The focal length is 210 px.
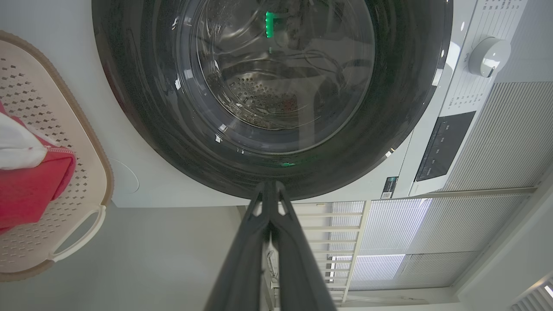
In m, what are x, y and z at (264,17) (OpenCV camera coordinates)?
(-0.021, -0.225, 0.315)

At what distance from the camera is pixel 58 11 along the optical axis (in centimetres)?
31.6

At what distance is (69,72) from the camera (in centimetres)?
36.2

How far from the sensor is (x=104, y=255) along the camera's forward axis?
53.7cm

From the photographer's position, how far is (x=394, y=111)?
1.074 ft

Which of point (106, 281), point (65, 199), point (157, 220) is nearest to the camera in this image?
point (65, 199)

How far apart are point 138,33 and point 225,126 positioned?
19.7 centimetres

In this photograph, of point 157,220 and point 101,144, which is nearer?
point 101,144

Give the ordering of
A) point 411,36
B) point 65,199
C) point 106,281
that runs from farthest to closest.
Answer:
point 106,281 > point 65,199 > point 411,36

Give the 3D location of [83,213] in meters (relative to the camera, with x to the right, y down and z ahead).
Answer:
(-0.362, 0.089, 0.374)

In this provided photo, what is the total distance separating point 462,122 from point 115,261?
2.911ft

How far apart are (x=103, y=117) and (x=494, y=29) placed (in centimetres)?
67.6

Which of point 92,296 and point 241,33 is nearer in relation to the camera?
point 241,33

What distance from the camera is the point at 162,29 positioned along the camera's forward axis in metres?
0.306

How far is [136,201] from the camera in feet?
1.660

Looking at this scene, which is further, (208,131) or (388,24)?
(208,131)

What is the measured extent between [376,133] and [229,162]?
0.283 m

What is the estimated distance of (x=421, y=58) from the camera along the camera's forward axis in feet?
0.924

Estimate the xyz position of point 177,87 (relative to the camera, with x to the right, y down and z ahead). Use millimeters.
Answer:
(-173, -135, 358)

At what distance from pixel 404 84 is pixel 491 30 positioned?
5.94 inches

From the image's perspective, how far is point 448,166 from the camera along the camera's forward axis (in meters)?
0.406

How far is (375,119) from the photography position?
34.8cm

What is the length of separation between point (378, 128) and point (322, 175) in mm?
131
